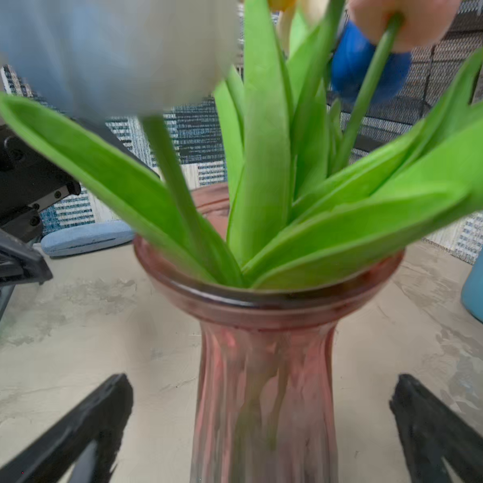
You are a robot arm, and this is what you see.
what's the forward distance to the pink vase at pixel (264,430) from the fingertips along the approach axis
0.008 m
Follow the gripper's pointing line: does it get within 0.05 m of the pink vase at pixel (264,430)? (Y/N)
Y
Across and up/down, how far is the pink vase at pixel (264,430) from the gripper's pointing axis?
right by 0.002 m and down by 0.034 m
